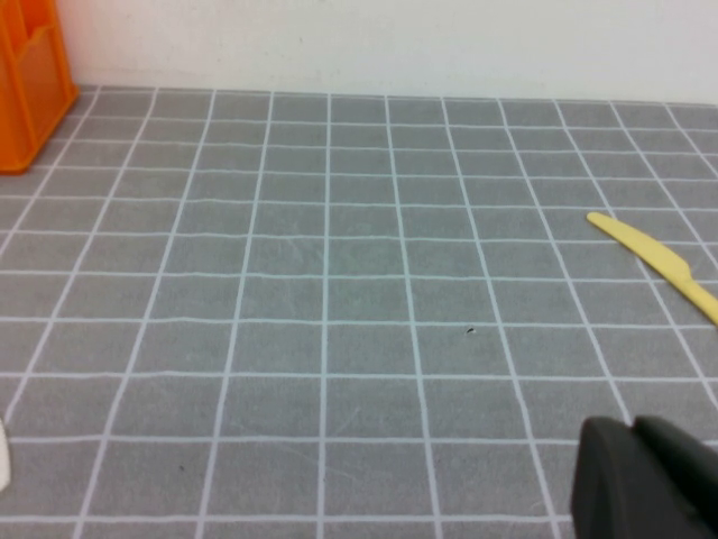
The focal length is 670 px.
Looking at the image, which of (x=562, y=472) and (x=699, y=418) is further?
(x=699, y=418)

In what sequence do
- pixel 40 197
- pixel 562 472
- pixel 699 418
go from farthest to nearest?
pixel 40 197 > pixel 699 418 > pixel 562 472

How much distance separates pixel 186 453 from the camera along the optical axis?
303mm

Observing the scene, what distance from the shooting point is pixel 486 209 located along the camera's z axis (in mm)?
456

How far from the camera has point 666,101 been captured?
588 mm

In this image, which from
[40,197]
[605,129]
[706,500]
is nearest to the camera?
[706,500]

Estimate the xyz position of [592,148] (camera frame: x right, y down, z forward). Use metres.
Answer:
(0.185, -0.107, 0.522)

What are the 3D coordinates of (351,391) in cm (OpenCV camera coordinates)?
(-0.1, 5.1, 33.2)

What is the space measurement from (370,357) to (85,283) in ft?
0.560

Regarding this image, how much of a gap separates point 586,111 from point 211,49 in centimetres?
31.6

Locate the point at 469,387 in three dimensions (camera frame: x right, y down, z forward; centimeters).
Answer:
(5.8, 5.0, 33.6)

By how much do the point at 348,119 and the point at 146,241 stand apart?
0.210 m

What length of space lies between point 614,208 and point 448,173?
116 mm

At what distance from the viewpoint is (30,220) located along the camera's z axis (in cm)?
43.1

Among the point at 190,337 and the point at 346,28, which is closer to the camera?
the point at 190,337

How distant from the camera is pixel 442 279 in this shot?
0.399 meters

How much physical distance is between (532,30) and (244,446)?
41.8 cm

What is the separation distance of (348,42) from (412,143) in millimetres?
108

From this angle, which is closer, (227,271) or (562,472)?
(562,472)

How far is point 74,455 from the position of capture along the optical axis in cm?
30.0

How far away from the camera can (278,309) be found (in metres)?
0.376

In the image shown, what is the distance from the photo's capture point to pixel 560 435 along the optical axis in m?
0.317

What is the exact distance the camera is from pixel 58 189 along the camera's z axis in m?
0.458
